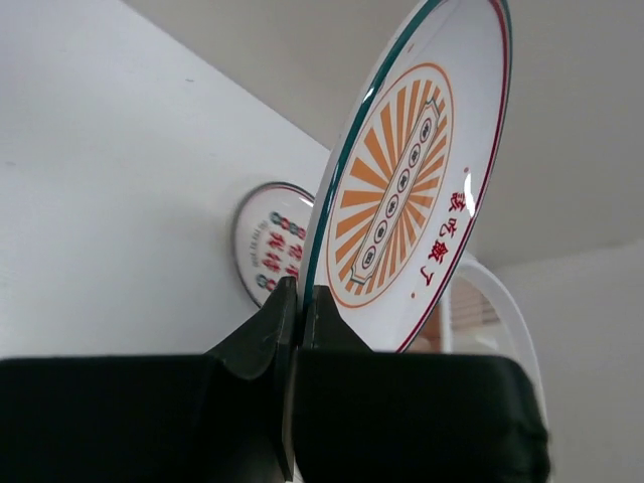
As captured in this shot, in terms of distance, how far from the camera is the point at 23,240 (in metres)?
0.335

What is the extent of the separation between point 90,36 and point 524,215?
0.793m

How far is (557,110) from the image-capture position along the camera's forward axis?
21.70 inches

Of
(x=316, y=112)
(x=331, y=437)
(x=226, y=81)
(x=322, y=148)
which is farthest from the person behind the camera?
(x=322, y=148)

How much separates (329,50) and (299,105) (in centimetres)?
10.8

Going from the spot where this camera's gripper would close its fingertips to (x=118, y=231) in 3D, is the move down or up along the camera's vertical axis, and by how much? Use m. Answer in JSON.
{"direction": "up", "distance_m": 0.030}

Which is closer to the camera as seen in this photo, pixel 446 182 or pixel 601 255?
pixel 446 182

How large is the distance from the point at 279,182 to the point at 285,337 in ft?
1.550

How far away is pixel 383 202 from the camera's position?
18.4 cm

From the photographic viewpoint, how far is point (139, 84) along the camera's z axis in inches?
17.75

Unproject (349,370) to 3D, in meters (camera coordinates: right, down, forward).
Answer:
(0.002, 0.010, 0.033)

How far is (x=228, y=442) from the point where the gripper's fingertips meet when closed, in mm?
95

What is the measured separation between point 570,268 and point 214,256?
0.848m

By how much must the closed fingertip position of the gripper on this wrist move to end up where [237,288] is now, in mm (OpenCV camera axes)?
(-96, 36, 329)

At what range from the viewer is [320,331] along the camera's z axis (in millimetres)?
93

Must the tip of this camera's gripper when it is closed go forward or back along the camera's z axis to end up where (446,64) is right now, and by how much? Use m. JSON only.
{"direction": "forward", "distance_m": 0.026}

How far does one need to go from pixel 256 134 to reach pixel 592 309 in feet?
2.653

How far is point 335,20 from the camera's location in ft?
1.522

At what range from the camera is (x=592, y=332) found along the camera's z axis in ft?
2.777

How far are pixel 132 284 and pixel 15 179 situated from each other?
0.134m

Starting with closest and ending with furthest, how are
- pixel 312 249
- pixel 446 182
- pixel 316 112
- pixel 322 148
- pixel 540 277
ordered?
pixel 312 249, pixel 446 182, pixel 316 112, pixel 322 148, pixel 540 277

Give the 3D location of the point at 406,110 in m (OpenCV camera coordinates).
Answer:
(0.036, -0.057, 0.167)

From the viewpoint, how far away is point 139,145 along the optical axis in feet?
1.418

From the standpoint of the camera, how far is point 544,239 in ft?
2.933

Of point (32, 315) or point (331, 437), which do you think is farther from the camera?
point (32, 315)

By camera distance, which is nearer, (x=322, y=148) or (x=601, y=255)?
(x=322, y=148)

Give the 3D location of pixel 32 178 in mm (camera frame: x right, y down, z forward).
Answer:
(-260, -60, 351)
